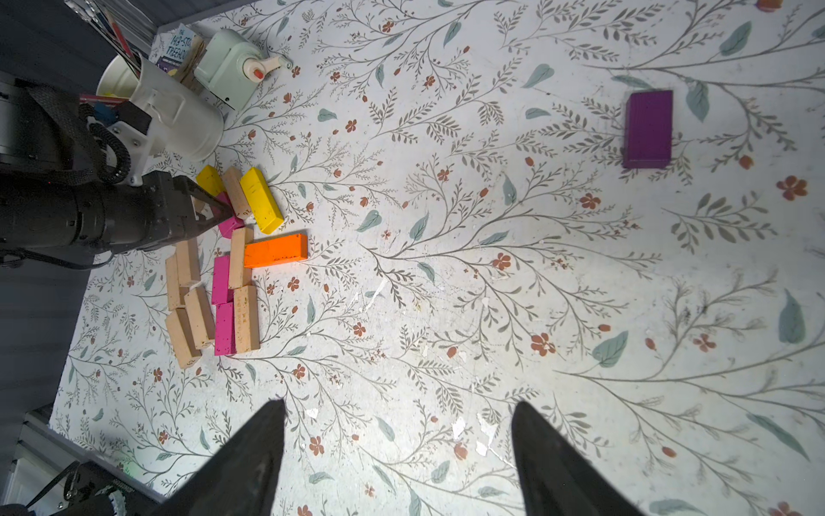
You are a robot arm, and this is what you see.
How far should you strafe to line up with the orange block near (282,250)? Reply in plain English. Centering the tool tip on the orange block near (282,250) calls for a sideways translation of 15 cm left.
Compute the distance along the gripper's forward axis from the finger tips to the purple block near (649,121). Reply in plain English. Along where the gripper points, the separation between its tips and the purple block near (649,121) is 20 cm.
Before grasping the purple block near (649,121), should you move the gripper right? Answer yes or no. Yes
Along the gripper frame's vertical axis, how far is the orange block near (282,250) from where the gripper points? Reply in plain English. In gripper coordinates, the vertical correction needed to align with the orange block near (282,250) is 7 cm down.
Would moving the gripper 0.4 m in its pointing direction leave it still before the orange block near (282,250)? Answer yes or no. No
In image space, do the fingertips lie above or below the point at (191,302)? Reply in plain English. In the image, the fingertips are below the point at (191,302).
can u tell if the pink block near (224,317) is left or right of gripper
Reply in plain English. In the photo, the pink block near (224,317) is found to the left of the gripper.
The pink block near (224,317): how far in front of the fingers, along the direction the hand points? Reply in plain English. The approach depth from the fingertips to the pink block near (224,317) is about 23 cm.
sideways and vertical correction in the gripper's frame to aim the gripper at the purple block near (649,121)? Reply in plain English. The sideways and vertical offset from the gripper's axis to the purple block near (649,121) is 21 cm right and 7 cm up.
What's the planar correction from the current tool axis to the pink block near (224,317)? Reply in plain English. To center the pink block near (224,317) on the tool axis, the gripper moves 23 cm left and 15 cm down.
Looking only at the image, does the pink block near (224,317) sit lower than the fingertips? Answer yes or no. No.
